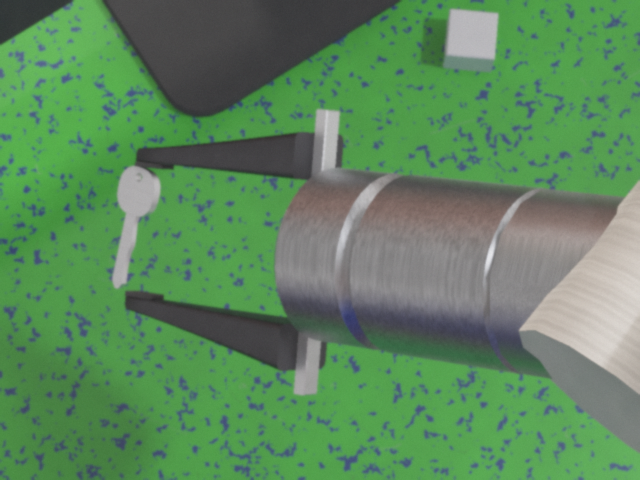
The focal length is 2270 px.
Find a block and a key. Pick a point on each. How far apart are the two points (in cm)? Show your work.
Block: at (470, 40), depth: about 136.1 cm
Key: at (135, 206), depth: about 98.4 cm
Offset in the image plane: about 20.0 cm
Depth offset = 136.1 - 98.4 = 37.7 cm
Straight-line distance = sqrt(offset in the image plane^2 + depth offset^2) = sqrt(20.0^2 + 37.7^2) = 42.7 cm
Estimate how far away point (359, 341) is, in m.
0.890
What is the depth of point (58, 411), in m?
1.343
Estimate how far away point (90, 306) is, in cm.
135.6
